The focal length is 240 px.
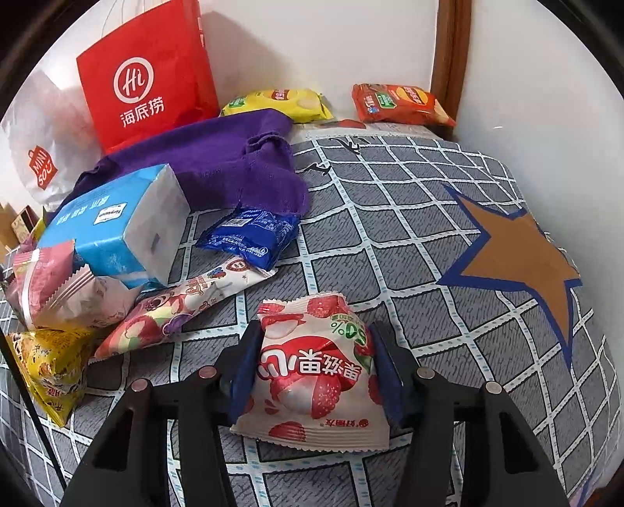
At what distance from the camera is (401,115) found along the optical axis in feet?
1.16

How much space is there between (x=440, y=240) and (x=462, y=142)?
0.42m

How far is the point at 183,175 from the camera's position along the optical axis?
0.17 meters

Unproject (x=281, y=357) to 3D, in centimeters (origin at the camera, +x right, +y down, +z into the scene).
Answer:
(-1.4, 3.7, 9.0)

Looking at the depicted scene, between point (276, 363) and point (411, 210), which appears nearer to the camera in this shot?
point (276, 363)

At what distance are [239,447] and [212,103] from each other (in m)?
0.47

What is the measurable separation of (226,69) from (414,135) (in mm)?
372

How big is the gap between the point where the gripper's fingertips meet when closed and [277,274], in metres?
0.04

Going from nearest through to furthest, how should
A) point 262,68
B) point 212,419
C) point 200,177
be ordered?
point 212,419, point 200,177, point 262,68

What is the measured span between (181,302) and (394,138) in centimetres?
30.2

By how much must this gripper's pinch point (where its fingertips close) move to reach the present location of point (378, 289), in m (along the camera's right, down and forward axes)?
(0.034, -0.022, 0.007)

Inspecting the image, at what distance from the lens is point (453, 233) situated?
6.52 inches

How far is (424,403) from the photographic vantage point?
0.201ft

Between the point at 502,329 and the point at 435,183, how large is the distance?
0.530ft

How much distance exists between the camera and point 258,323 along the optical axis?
106mm

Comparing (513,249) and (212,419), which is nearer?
(212,419)

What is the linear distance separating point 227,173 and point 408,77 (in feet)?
1.57

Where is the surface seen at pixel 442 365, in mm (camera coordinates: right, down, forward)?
(63, 50, 102)

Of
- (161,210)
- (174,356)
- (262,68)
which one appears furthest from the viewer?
(262,68)

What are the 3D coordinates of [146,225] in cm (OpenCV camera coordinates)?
(-10.8, -2.5, 12.3)

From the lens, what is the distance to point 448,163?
25.2 centimetres

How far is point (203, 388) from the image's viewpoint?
64 mm

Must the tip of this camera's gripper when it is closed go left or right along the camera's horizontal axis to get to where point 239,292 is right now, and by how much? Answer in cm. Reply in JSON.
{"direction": "left", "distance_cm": 4.8}

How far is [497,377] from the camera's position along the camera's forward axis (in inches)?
3.59

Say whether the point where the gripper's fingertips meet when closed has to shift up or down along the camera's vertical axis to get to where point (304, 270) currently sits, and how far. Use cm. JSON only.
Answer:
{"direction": "up", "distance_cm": 3.3}

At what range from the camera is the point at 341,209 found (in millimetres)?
181
